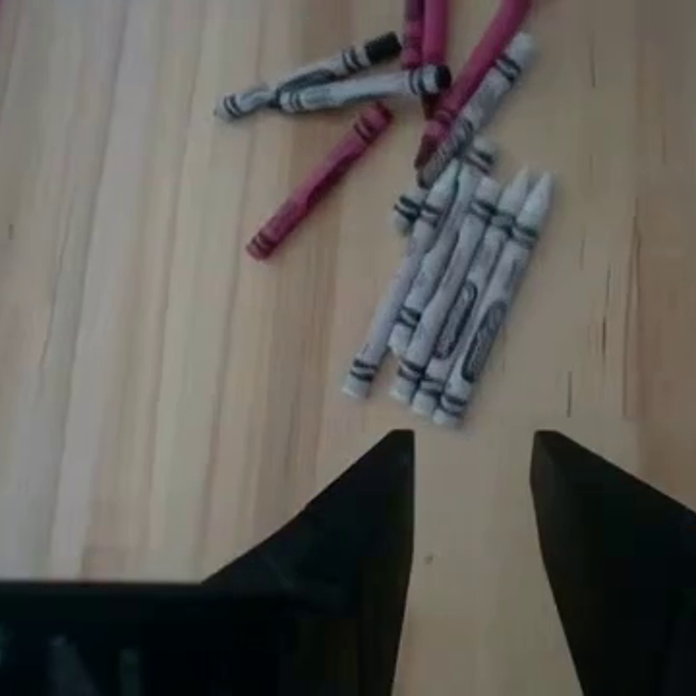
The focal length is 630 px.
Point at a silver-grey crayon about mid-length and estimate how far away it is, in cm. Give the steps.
Location: (360, 377)
Endpoints: (351, 395), (453, 166)
Span in pixels = sqrt((453 - 351)^2 + (395 - 166)^2) = 251 px
Actual span ≈ 9.0 cm
Distance from the camera = focal length * actual span / span in pixels = 630 * 9.0 / 251 = 22.6 cm
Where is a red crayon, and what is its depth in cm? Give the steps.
Location: (372, 122)
Endpoints: (252, 256), (386, 108)
Span in pixels = sqrt((386 - 252)^2 + (256 - 108)^2) = 200 px
Actual span ≈ 7.9 cm
Distance from the camera = focal length * actual span / span in pixels = 630 * 7.9 / 200 = 24.9 cm
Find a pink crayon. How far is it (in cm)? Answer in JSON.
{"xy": [501, 29], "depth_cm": 22.6}
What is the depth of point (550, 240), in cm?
21.0
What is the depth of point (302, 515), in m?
0.072
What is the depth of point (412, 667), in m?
0.203
